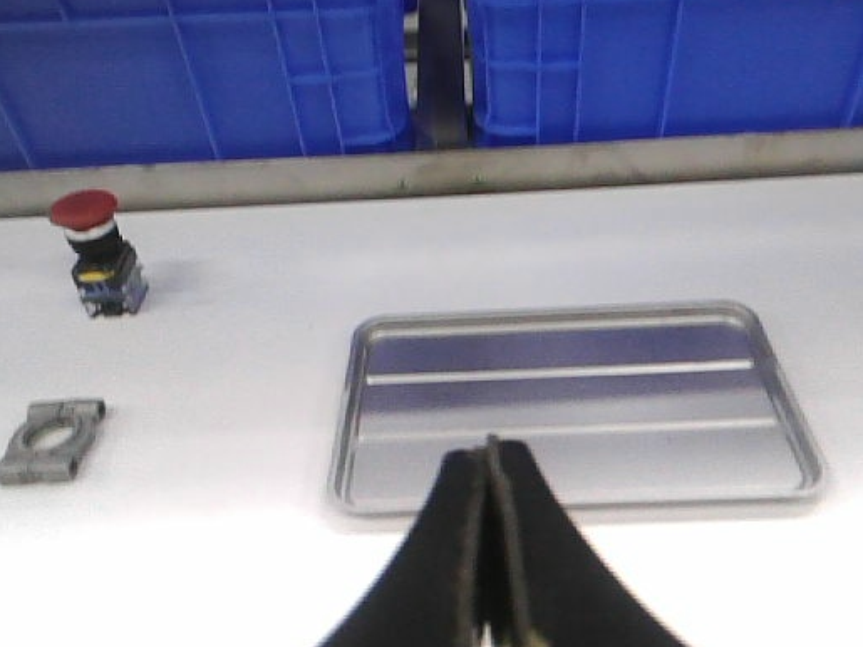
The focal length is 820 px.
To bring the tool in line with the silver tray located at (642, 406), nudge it right.
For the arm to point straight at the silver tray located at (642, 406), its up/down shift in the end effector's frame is 14.4 cm down.
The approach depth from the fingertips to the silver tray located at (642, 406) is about 29.0 cm.
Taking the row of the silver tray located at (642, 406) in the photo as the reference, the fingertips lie below it.
